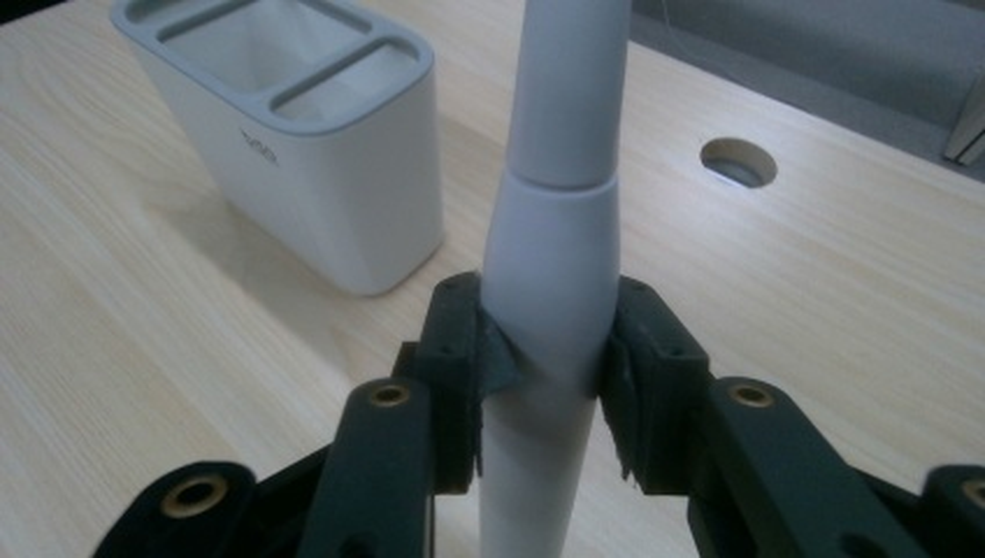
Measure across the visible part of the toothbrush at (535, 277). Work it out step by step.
Physical size ≈ 2.3 cm
Edges: (481, 275), (616, 281)
Size in the image = √((616 - 481)² + (281 - 275)²) = 135 px
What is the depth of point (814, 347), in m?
0.260
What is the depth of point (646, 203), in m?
0.316
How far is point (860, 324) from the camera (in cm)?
26.8
